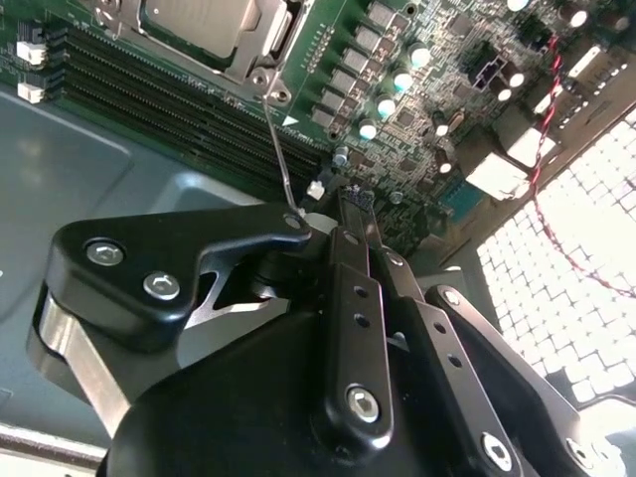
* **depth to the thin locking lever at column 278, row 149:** 20.0 centimetres
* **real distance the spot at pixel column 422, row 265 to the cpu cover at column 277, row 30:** 14.7 centimetres
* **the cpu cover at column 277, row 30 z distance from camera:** 16.6 centimetres
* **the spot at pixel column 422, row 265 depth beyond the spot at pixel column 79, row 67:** 4.5 centimetres
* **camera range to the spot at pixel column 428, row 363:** 8.1 centimetres
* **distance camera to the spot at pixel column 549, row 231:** 15.8 centimetres
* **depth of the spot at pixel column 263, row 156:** 21.2 centimetres
